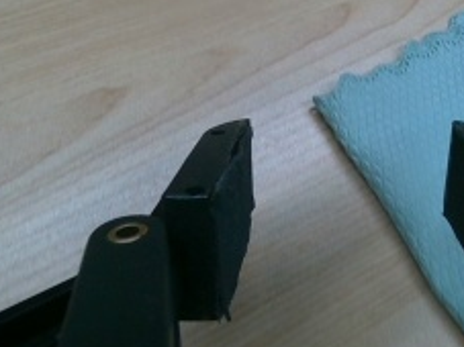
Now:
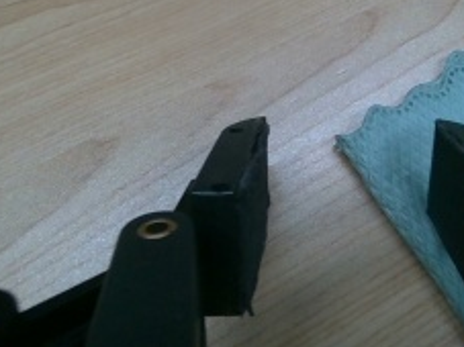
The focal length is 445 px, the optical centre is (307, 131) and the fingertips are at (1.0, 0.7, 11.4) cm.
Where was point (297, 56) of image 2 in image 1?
[283, 34]
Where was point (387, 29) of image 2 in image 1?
[358, 19]
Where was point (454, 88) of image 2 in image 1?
[410, 69]
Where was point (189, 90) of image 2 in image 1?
[190, 54]
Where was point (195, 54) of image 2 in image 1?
[196, 24]
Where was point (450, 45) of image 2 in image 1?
[408, 36]
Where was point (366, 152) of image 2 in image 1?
[338, 111]
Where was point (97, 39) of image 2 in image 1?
[109, 5]
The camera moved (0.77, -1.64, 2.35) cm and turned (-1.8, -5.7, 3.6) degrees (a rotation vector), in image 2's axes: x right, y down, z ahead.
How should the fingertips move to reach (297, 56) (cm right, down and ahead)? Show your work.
Match in image 1: (283, 34)
Lens distortion: small
Corrected for the turn = (283, 34) rotated by (1.8, 5.7, -3.6) degrees = (321, 20)
Parallax in y = 20 - 56 = -36 px
Pixels from centre = 20 - 131 = -111 px
Depth = (focal length · move down - pixels from centre · move ahead) / parallax = (445 · (-1.64) - (-111) · 2.35) / (-36) = (-729.8 - (-260.85)) / (-36) = -468.95 / (-36) = 13.0 cm
Right of the camera = (x - centre x) · depth / focal length = (297 - 307) · 13.0 / 445 = -0.3 cm
Down from the camera = (y - centre y) · depth / focal length = (56 - 131) · 13.0 / 445 = -2.2 cm
From the fingertips = (right, down, depth) - fingertips = (-0.3, -2.2, 13.0) - (1.0, 0.7, 11.4) = (-1.3, -2.9, 1.6) cm
Would the fingertips close on that exact spot? no
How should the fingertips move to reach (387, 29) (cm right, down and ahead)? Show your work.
Match in image 1: (358, 19)
Lens distortion: small
Corrected for the turn = (358, 19) rotated by (1.8, 5.7, -3.6) degrees = (396, -2)
Parallax in y = -2 - 29 = -31 px
Pixels from centre = -2 - 131 = -133 px
Depth = (focal length · move down - pixels from centre · move ahead) / parallax = (445 · (-1.64) - (-133) · 2.35) / (-31) = (-729.8 - (-312.55)) / (-31) = -417.25 / (-31) = 13.5 cm
Right of the camera = (x - centre x) · depth / focal length = (387 - 307) · 13.5 / 445 = 2.4 cm
Down from the camera = (y - centre y) · depth / focal length = (29 - 131) · 13.5 / 445 = -3.1 cm
From the fingertips = (right, down, depth) - fingertips = (2.4, -3.1, 13.5) - (1.0, 0.7, 11.4) = (1.4, -3.8, 2.1) cm
Would the fingertips close on that exact spot? no
